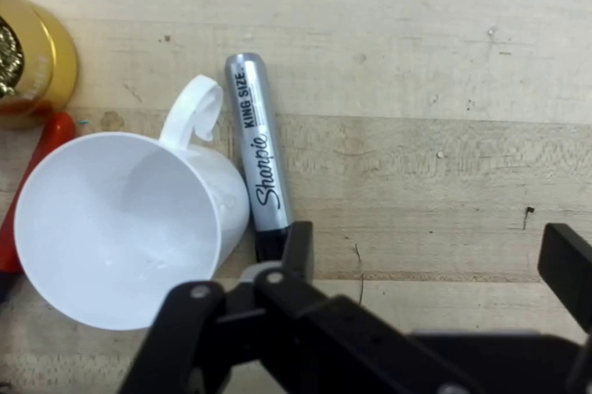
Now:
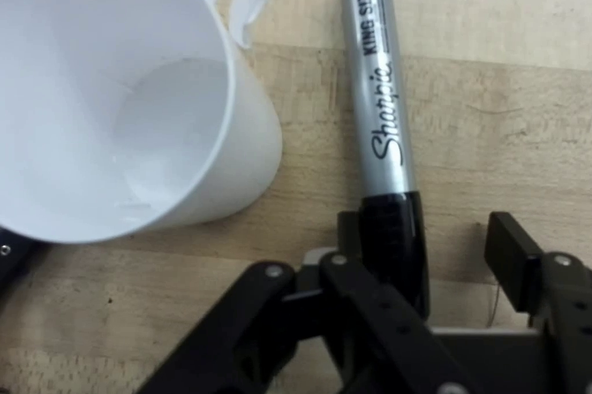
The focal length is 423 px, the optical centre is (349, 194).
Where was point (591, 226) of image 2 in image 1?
[427, 233]
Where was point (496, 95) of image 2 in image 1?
[355, 141]
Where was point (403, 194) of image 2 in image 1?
[282, 229]
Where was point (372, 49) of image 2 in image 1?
[250, 123]
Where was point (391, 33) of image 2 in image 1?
[265, 108]
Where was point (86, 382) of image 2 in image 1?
[68, 372]
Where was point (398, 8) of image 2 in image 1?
[275, 76]
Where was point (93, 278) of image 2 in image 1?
hidden
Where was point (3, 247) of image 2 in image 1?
out of view
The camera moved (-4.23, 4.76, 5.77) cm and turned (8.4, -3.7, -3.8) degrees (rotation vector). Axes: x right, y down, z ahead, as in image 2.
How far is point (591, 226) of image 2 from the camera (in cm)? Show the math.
Match in image 1: (427, 233)
Lens distortion: small
Corrected for the turn = (427, 233) rotated by (-8.4, 3.7, 3.8) degrees = (453, 304)
Parallax in x = 453 - 591 = -138 px
Pixels from centre = 453 - 349 = 104 px
Depth = (focal length * move right - pixels from centre * move ahead) / parallax = (423 * (-4.23) - 104 * 5.77) / (-138) = (-1789.29 - 600.08) / (-138) = -2389.37 / (-138) = 17.3 cm
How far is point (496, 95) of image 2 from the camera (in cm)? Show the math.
Match in image 1: (355, 141)
Lens distortion: small
Corrected for the turn = (355, 141) rotated by (-8.4, 3.7, 3.8) degrees = (384, 205)
Parallax in x = 384 - 496 = -112 px
Pixels from centre = 384 - 349 = 35 px
Depth = (focal length * move right - pixels from centre * move ahead) / parallax = (423 * (-4.23) - 35 * 5.77) / (-112) = (-1789.29 - 201.95) / (-112) = -1991.24 / (-112) = 17.8 cm
